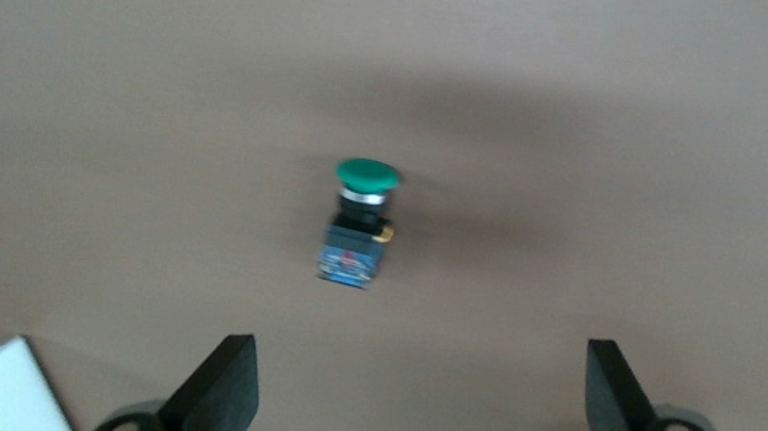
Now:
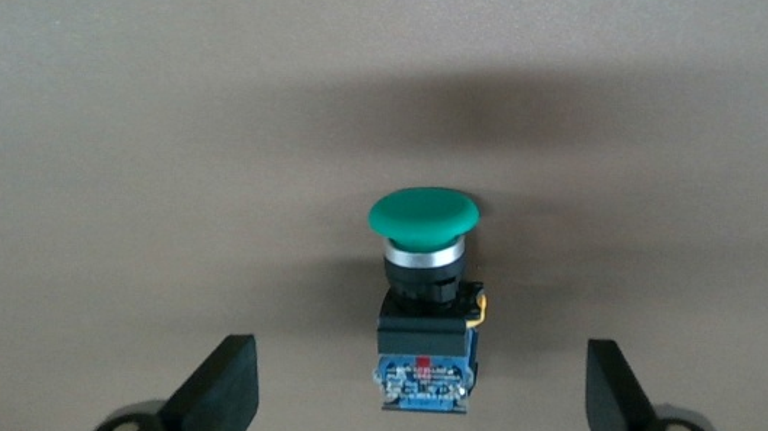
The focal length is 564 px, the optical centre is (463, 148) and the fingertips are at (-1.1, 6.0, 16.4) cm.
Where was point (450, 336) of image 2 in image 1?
[366, 243]
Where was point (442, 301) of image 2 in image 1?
[366, 222]
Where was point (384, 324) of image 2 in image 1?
[330, 229]
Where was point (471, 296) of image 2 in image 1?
[383, 225]
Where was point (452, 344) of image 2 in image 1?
[366, 248]
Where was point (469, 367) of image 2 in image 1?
[374, 264]
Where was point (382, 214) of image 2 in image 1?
[344, 168]
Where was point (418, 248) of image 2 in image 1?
[360, 191]
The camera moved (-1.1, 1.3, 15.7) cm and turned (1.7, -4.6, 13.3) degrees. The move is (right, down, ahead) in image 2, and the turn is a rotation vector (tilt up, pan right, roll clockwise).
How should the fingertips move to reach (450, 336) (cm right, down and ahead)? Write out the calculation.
In image 1: (366, 243)
Lens distortion: small
With the camera's turn undone = (366, 243) rotated by (-1.7, 4.6, -13.3) degrees = (437, 274)
Parallax in y = 274 - 336 = -62 px
Pixels from centre = 274 - 148 = 126 px
Depth = (focal length × move down - pixels from centre × move ahead) / parallax = (564 × 1.3 - 126 × 15.7) / (-62) = (733.2 - 1978.2) / (-62) = -1245 / (-62) = 20.1 cm
Right of the camera = (x - centre x) × depth / focal length = (450 - 463) × 20.1 / 564 = -0.5 cm
Down from the camera = (y - centre y) × depth / focal length = (336 - 148) × 20.1 / 564 = 6.7 cm
Offset = (right, down, depth) - fingertips = (-0.5, 6.7, 20.1) - (-1.1, 6.0, 16.4) = (0.6, 0.7, 3.7) cm
Between the fingers? no
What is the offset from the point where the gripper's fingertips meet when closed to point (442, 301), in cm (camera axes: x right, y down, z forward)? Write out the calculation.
In image 1: (366, 222)
Lens distortion: small
With the camera's turn undone = (366, 222) rotated by (-1.7, 4.6, -13.3) degrees = (433, 253)
Parallax in y = 253 - 301 = -48 px
Pixels from centre = 253 - 148 = 105 px
Depth = (focal length × move down - pixels from centre × move ahead) / parallax = (564 × 1.3 - 105 × 15.7) / (-48) = (733.2 - 1648.5) / (-48) = -915.3 / (-48) = 19.1 cm
Right of the camera = (x - centre x) × depth / focal length = (442 - 463) × 19.1 / 564 = -0.7 cm
Down from the camera = (y - centre y) × depth / focal length = (301 - 148) × 19.1 / 564 = 5.2 cm
Offset = (right, down, depth) - fingertips = (-0.7, 5.2, 19.1) - (-1.1, 6.0, 16.4) = (0.4, -0.8, 2.7) cm
Between the fingers? no
